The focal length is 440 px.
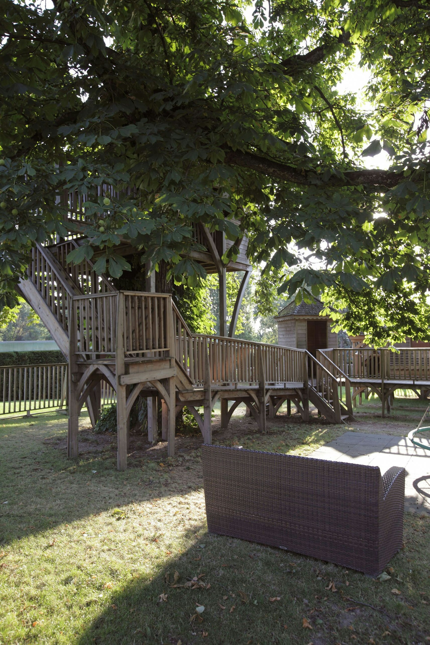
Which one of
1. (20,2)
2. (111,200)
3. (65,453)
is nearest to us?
(111,200)

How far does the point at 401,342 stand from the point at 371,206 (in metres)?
6.97

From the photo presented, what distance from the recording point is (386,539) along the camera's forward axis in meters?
3.88

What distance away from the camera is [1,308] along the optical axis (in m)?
4.93

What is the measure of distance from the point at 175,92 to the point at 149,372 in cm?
466

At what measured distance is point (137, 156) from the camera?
569cm

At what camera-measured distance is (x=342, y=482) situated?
12.3 ft

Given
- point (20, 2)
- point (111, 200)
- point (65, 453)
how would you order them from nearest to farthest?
point (111, 200), point (20, 2), point (65, 453)

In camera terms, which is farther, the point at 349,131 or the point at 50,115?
the point at 349,131

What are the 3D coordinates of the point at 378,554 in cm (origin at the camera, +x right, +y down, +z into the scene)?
(138, 196, 371)

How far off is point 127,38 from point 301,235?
16.3 feet

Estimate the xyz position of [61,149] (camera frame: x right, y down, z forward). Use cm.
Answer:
(-200, -224, 568)

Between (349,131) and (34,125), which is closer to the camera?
(34,125)

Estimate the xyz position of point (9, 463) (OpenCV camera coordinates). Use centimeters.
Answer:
(-370, 254, 787)

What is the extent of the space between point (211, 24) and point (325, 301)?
7465 mm

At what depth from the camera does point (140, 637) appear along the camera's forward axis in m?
2.96

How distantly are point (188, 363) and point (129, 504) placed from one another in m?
4.09

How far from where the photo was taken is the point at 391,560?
4.05 metres

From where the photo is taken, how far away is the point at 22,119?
520 cm

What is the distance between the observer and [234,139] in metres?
5.22

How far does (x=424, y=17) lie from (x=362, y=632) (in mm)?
7403

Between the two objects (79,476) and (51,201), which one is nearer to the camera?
(51,201)

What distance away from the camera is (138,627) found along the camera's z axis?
3055mm
